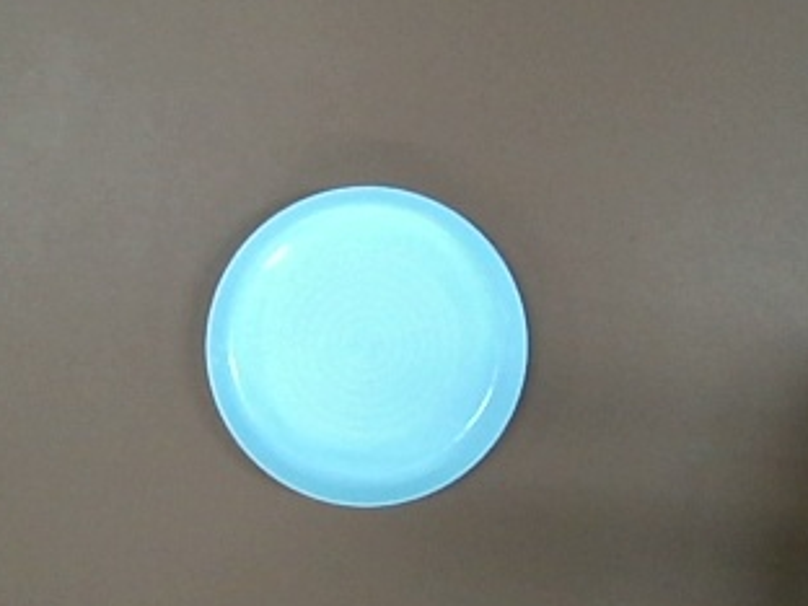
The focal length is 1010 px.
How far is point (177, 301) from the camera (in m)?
0.598
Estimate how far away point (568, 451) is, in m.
0.606
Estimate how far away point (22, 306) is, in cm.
59.5
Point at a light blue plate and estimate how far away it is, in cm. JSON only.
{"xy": [366, 322], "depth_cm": 59.5}
